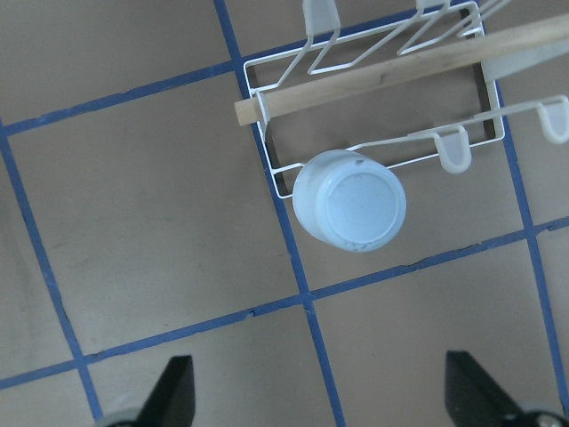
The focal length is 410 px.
Input: What distance separates the spot at pixel 397,334 from the camera? Round it.
Output: 0.43 meters
Input: For this image, determine the depth of the spot at pixel 481,21. Round it.
Output: 0.40 meters
Input: Is the spot at pixel 69,376 less than 0.18 meters out from the lens?
Output: No
Input: Tell me how far it is between the spot at pixel 69,376 and the spot at pixel 212,209. Round it.
Output: 0.23 meters
Input: need distance the spot at pixel 196,395 to the spot at pixel 468,269
Round it.
Output: 0.31 meters
Input: Range to the spot at pixel 468,269? Round it.
Output: 0.42 meters
Input: In three-dimensional space, how far apart are the spot at pixel 481,21 and the spot at pixel 397,334? Round it.
Output: 0.32 meters
